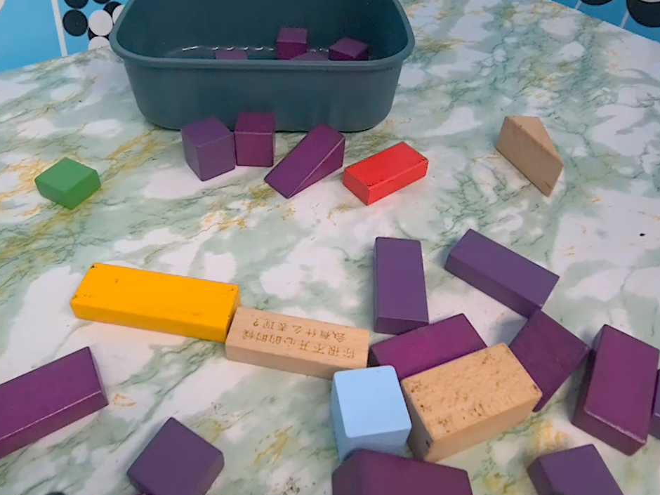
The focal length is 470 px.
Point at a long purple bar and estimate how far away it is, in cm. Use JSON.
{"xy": [26, 408], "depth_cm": 22.2}
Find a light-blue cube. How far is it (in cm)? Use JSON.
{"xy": [372, 423], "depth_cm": 20.6}
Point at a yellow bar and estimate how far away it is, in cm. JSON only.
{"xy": [161, 302], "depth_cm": 26.6}
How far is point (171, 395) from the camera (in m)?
0.245
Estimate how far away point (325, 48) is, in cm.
49.5
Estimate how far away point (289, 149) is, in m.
0.395
